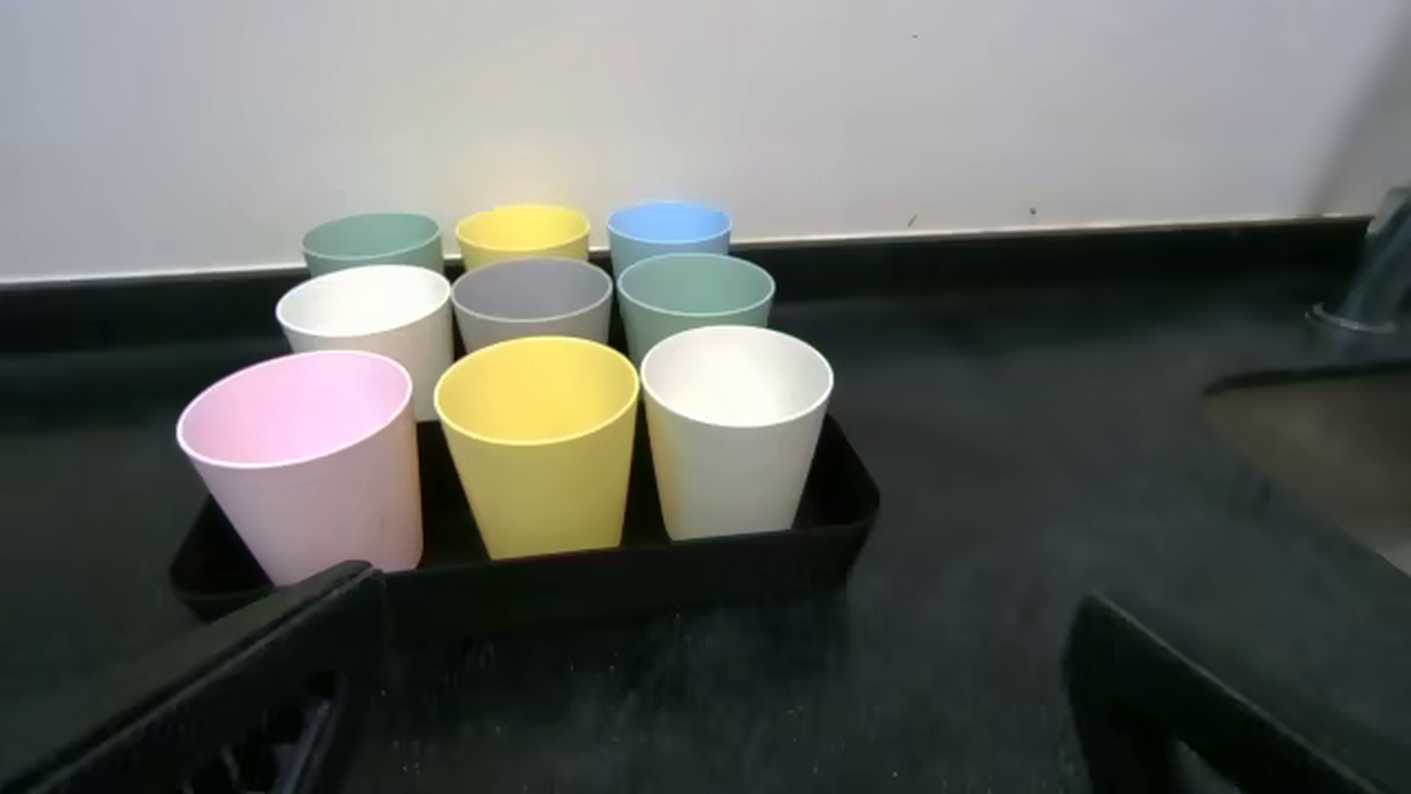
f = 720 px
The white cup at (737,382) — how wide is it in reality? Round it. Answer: 6 centimeters.
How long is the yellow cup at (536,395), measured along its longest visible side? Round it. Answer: 9 centimeters.
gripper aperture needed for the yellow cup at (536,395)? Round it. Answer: 6 centimeters.
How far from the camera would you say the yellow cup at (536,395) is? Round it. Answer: 29 centimeters.
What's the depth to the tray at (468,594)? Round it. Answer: 26 centimeters.
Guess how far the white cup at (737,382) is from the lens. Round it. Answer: 32 centimeters.
